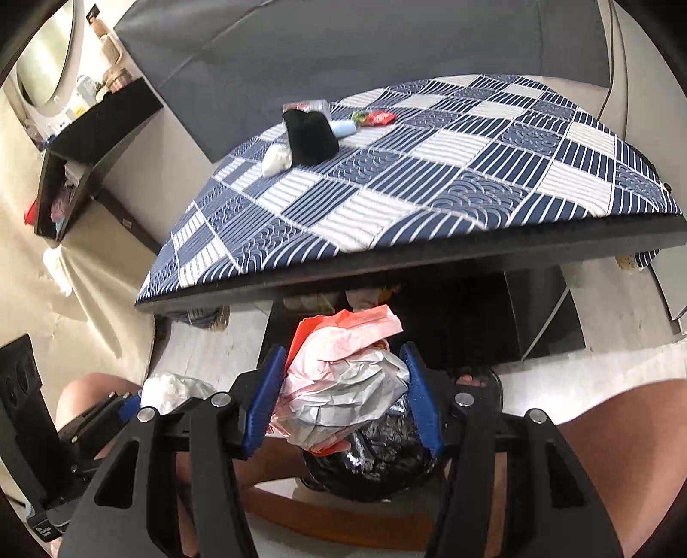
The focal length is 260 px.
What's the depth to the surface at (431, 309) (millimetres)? 530 millimetres.
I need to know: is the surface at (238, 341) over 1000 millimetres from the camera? No.
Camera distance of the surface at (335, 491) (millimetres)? 308 millimetres.
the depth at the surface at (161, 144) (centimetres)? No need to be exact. 59 centimetres.
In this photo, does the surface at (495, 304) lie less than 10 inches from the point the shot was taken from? No.
